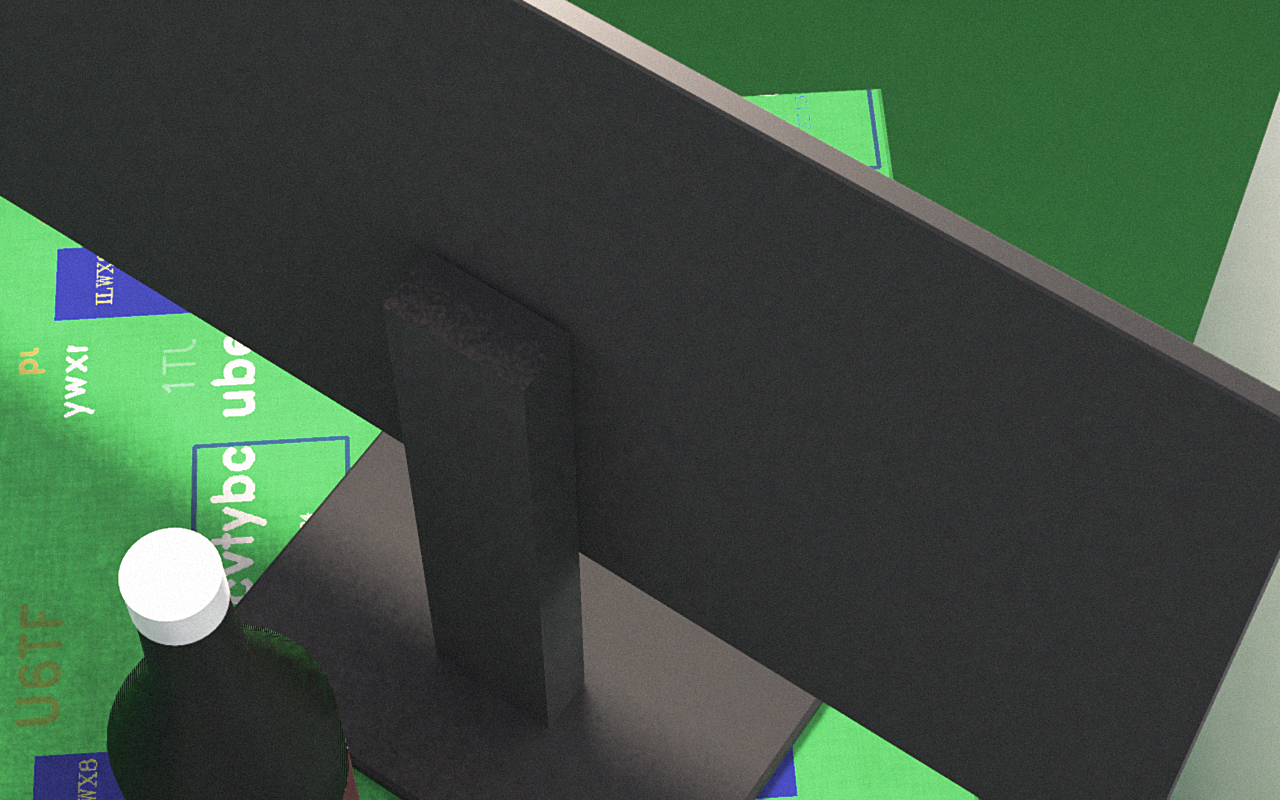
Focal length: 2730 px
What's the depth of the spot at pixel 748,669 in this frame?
~43.2 inches

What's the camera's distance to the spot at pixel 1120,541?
~29.8 inches

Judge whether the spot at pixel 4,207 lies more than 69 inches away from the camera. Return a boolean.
false

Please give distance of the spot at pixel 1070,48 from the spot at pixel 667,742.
~46.0 inches

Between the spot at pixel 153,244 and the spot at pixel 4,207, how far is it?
~9.0 inches

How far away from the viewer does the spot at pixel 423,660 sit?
~43.3 inches

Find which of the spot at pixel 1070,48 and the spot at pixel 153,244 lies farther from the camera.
the spot at pixel 1070,48

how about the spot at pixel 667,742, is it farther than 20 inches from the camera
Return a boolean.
true

